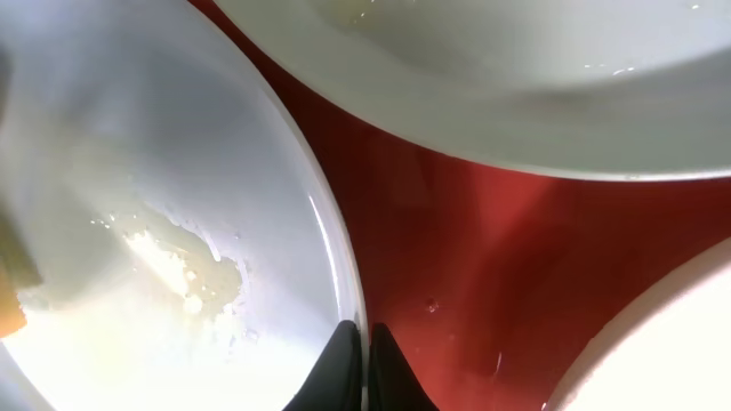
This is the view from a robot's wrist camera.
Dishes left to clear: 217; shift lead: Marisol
Is the spot at pixel [516, 72] more distant from the camera than 0.033 m?
yes
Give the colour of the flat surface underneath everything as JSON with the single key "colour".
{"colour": "red"}
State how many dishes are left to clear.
217 dishes
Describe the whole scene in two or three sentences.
Three pale, shiny plates or shallow dishes are seen close up on a red surface, each cut off by the edge of the photo. The dark, pointed tips of a gripper reach in from the bottom, at the rim of the left dish. A blurry orange and tan object shows at the left edge.
At what distance from the camera does the mint plate at [515, 79] appear? I need it in meters.
0.078 m
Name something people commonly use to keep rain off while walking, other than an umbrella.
A raincoat
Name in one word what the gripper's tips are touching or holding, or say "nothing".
Plate
Could you tell me how far apart the spot at pixel [351, 381] and the mint plate at [515, 79] really are? I need it in meters.
0.070 m
